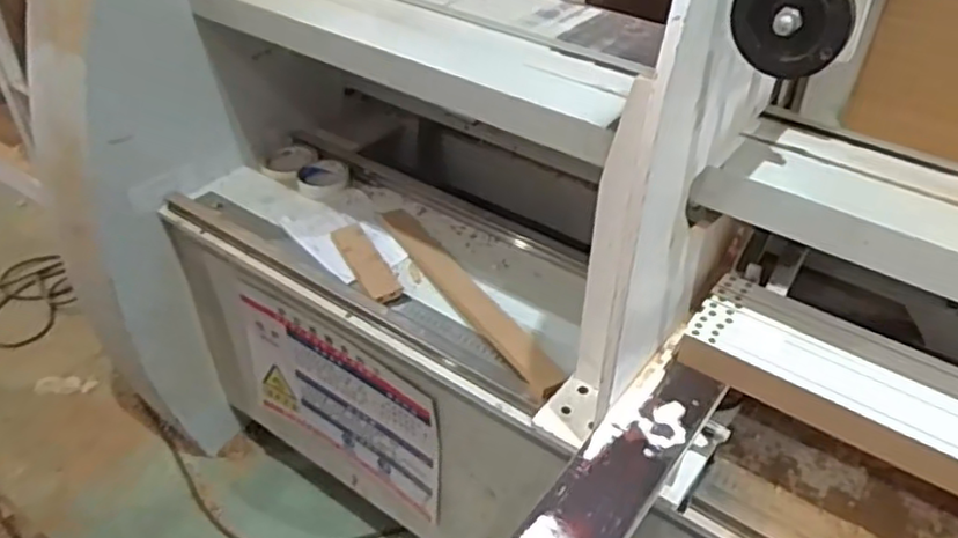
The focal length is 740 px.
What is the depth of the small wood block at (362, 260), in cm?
103.4
